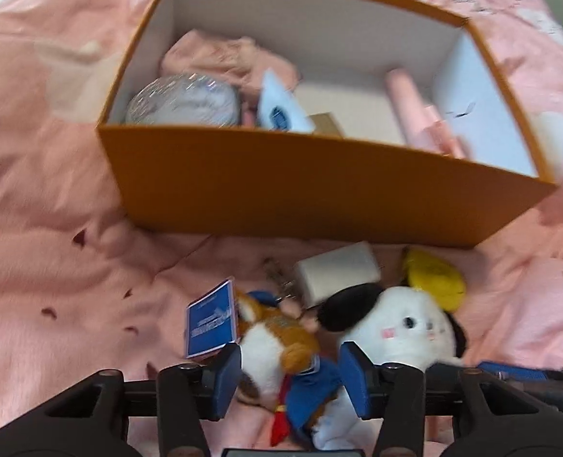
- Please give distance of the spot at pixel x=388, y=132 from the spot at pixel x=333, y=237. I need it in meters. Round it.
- 0.14 meters
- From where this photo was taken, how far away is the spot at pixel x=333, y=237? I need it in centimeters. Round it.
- 28 centimeters
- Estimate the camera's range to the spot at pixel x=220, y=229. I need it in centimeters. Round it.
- 27 centimeters
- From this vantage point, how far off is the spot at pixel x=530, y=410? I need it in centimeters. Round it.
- 6 centimeters
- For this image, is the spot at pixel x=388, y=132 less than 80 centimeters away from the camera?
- yes
